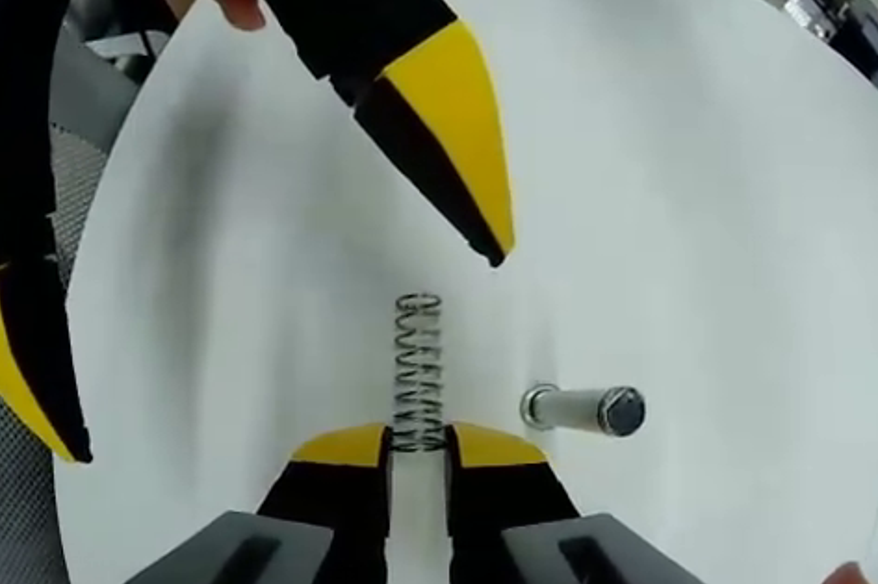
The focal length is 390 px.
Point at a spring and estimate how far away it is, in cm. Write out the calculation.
Pixel: (418, 355)
Endpoints: (394, 372), (442, 372)
Span in the image = 442 - 394 = 48 px
Actual span ≈ 1.6 cm
Depth = focal length * actual span / span in the image = 390 * 1.6 / 48 = 13.0 cm
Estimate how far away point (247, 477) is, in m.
0.114
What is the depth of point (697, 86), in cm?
18.1
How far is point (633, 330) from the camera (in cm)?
13.1
